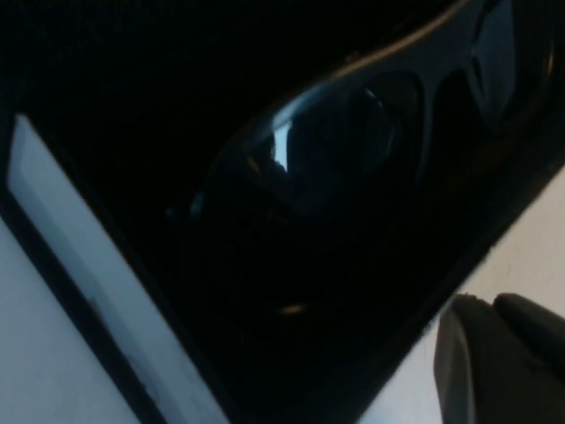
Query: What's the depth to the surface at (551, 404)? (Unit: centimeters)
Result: 7.3 centimeters
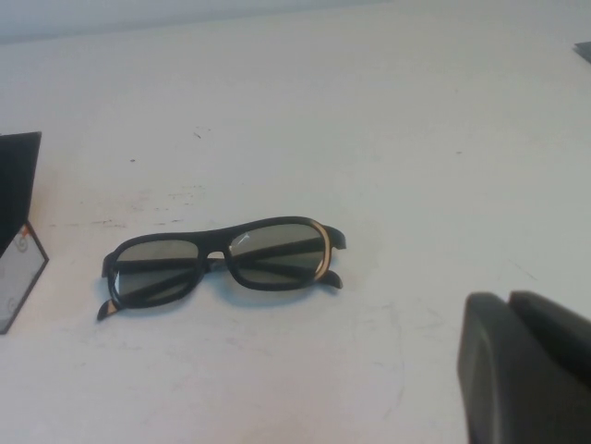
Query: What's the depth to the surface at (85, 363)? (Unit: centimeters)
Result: 32.6 centimeters
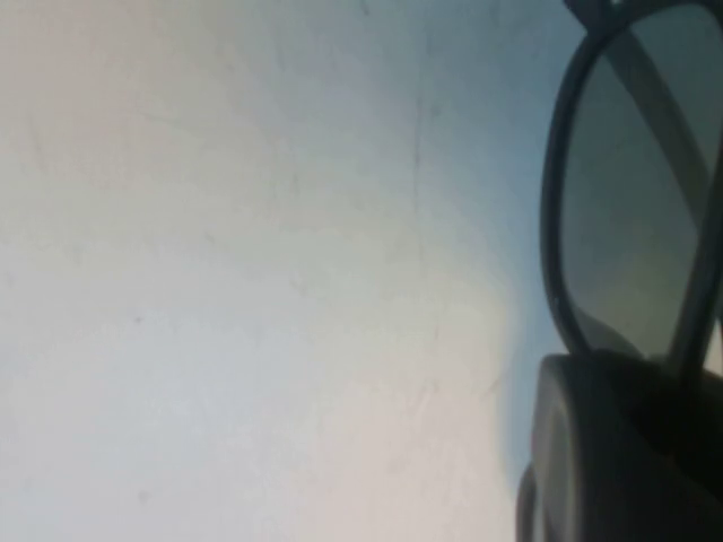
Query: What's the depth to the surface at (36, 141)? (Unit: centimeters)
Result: 15.0 centimeters
